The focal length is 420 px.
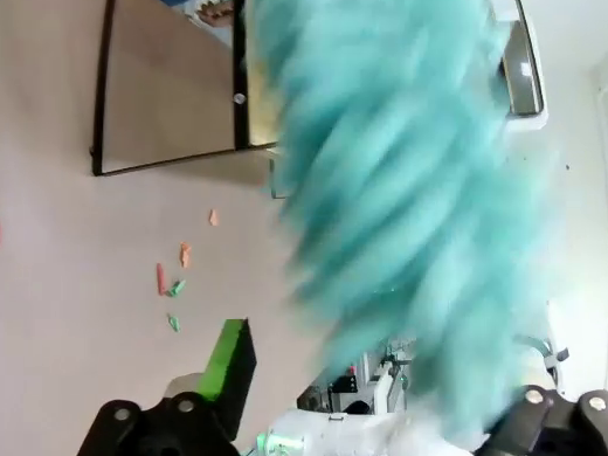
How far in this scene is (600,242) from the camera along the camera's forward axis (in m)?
2.873

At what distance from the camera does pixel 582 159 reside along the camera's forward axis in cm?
291.5

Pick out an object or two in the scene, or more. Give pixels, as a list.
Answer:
- duster (399, 171)

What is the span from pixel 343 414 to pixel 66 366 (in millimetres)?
768

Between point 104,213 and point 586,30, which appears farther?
point 586,30

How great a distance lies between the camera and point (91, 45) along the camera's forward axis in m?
0.341

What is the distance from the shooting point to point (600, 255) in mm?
2870

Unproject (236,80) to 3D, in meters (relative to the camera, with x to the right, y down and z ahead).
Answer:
(-0.050, -0.110, 0.299)

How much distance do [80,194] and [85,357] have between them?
142mm

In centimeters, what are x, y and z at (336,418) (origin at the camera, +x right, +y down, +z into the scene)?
(7.5, 44.4, 91.9)

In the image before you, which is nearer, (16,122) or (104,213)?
(16,122)

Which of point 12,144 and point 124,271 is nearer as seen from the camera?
point 12,144

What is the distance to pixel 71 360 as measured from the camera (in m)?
0.310

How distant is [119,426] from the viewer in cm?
9.2

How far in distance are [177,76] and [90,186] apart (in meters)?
0.201

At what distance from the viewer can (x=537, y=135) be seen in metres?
3.065

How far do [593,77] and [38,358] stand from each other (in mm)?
3907

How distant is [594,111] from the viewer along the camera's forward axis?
2.840 m
